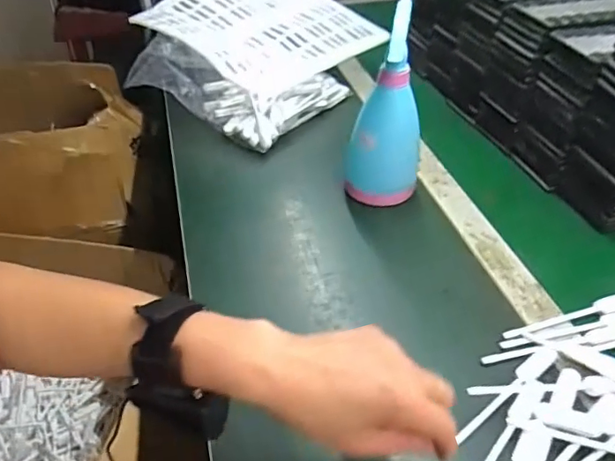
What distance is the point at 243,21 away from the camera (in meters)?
0.815

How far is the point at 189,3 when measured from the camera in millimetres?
834

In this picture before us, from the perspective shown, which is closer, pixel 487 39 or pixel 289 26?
pixel 487 39

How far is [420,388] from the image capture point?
31.3 cm

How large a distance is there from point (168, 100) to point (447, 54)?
414mm

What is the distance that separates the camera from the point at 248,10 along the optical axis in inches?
32.51

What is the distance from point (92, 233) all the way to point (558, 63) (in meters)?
0.748

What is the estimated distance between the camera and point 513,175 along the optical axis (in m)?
0.685

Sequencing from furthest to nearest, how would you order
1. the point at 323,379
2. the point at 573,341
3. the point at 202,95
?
the point at 202,95 > the point at 573,341 > the point at 323,379

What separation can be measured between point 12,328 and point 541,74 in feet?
1.996

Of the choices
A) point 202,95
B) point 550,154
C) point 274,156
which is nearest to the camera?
point 550,154

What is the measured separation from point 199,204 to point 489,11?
1.481 ft

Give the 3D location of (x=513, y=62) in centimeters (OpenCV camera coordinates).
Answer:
(24.4, -20.0, 67.2)

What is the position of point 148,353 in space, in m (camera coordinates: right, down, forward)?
(-0.103, 0.079, 0.319)

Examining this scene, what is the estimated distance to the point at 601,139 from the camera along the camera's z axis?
578 millimetres

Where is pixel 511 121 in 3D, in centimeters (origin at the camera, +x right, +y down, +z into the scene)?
(25.1, -13.4, 69.2)

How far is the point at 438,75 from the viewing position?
84.2 centimetres

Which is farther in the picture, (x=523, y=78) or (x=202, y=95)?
(x=202, y=95)

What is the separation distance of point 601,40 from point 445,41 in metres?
0.240

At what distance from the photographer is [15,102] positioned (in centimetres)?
103.4

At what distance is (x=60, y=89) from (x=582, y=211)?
2.965 ft

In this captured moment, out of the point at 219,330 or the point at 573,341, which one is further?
the point at 573,341

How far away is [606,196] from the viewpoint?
57.2 cm
